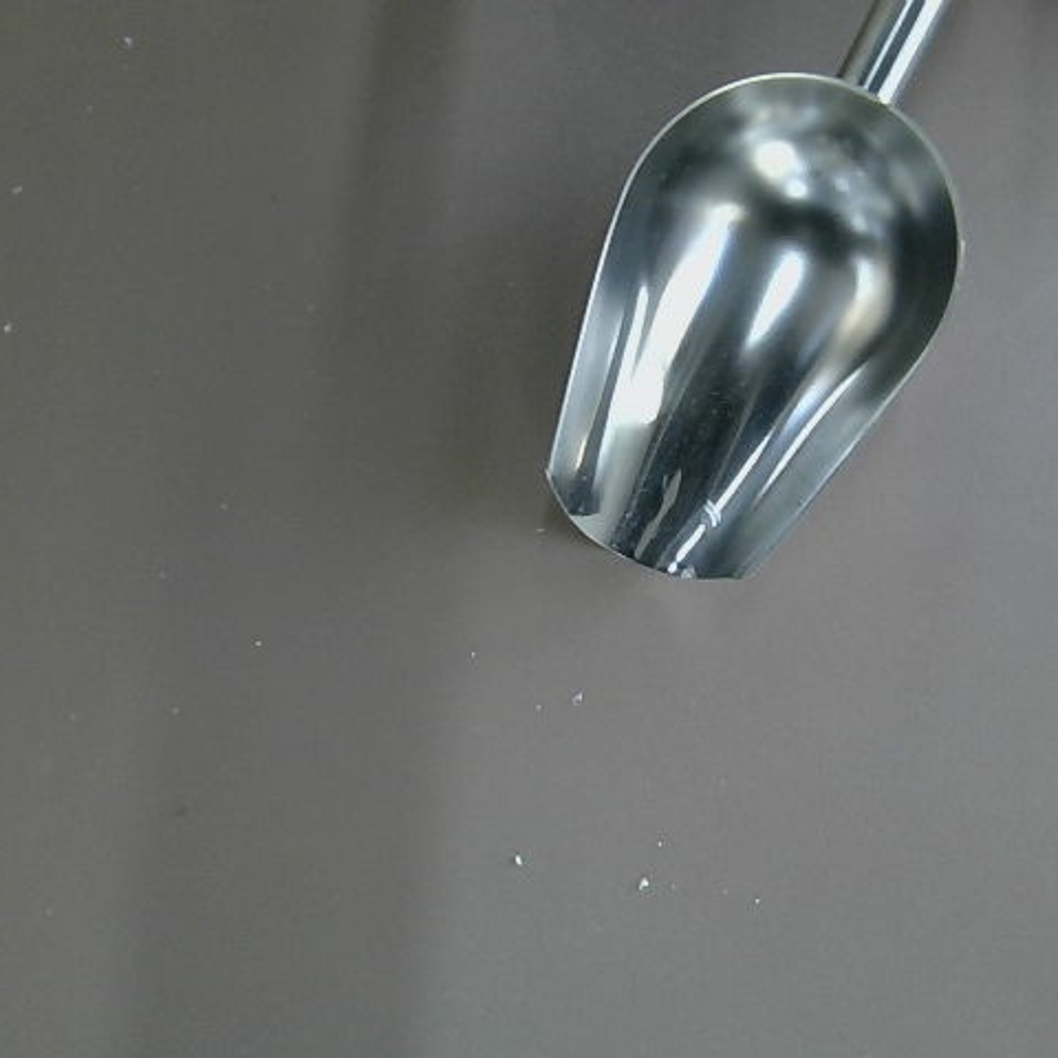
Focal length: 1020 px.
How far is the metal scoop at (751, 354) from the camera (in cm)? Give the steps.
True span ≈ 14.5 cm
Edges: (683, 575), (836, 80)
Span in the image = √((836 - 683)² + (575 - 80)²) = 518 px
Depth = focal length · true span / span in the image = 1020 · 14.5 / 518 = 28.6 cm
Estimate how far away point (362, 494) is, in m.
0.32
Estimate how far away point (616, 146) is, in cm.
32.2
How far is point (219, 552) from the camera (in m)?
0.32
